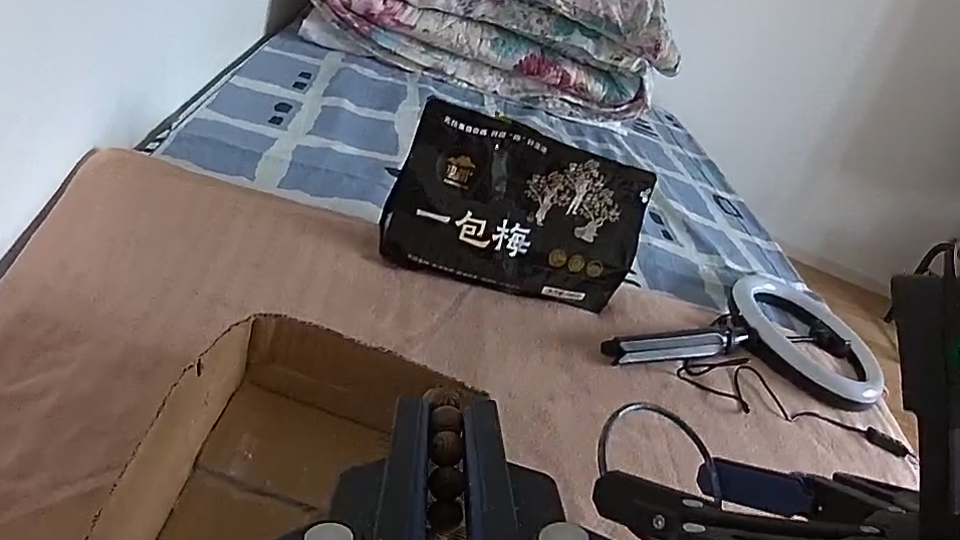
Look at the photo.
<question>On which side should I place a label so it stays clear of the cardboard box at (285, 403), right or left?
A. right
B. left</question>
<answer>A. right</answer>
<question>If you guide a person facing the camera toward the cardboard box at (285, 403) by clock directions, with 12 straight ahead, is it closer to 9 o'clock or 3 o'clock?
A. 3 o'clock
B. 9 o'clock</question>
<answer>A. 3 o'clock</answer>
